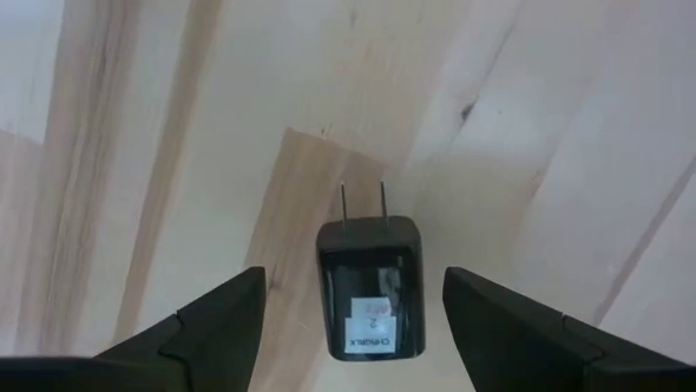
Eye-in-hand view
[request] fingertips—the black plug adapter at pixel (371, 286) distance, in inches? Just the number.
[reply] 0.2
